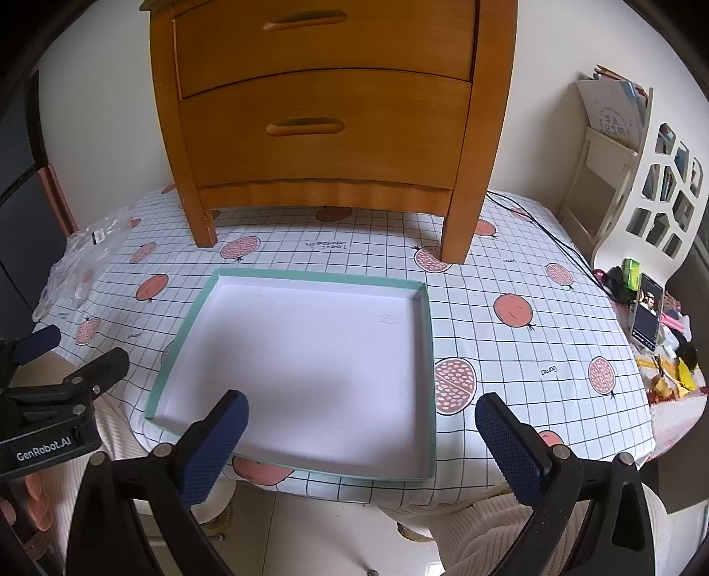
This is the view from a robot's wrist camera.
**What distance separates the point at (280, 270) from the camera in cm? Just the number.**
37.0

**the depth at the point at (332, 450) in cm? Just the number.**
23.9

**The point at (492, 291): more than 24 cm from the lens or not? Answer yes or no.**
Yes

**Work out whether the point at (456, 389) or the point at (511, 333) is the more distant one.**
point at (511, 333)

**What is the distance between the camera and the point at (247, 513) in cm? Just the number.**
49.6

**Say the depth of the point at (311, 83). Use cm. Just the number.**
23.3

